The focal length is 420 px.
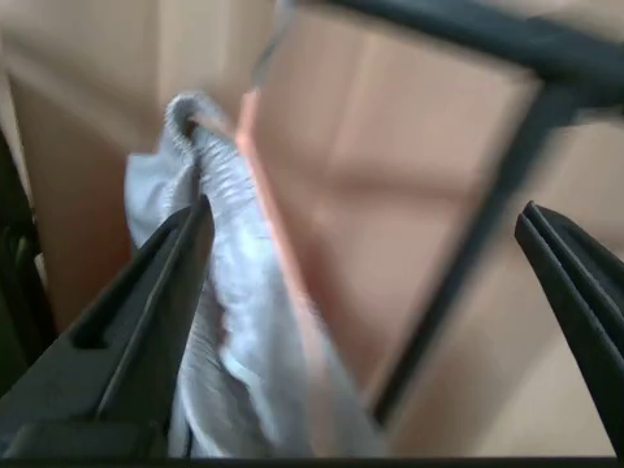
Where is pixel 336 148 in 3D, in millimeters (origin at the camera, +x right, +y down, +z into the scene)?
(22, -78, 389)

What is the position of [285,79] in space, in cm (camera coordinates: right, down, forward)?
(-2.3, -13.3, 36.5)

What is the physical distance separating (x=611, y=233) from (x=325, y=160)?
0.977ft

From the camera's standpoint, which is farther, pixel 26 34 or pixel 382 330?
pixel 382 330

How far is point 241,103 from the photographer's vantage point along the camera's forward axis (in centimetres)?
38.7

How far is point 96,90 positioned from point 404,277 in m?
0.346

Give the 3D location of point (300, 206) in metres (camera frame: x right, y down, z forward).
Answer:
(-0.011, -0.028, 0.435)

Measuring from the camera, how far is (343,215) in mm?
429

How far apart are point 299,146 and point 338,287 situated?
0.573 feet

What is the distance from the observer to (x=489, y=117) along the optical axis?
1.149ft

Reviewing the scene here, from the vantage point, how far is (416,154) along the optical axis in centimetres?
37.7

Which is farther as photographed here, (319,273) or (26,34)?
(319,273)

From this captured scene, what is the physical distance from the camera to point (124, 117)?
385 mm

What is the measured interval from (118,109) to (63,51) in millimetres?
58

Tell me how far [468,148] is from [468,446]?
493 millimetres

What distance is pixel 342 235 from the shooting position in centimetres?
44.5

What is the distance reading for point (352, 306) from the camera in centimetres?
49.6

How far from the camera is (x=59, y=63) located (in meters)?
0.356

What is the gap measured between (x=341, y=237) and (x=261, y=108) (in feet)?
0.499

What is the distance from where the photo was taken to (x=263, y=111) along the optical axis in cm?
38.8
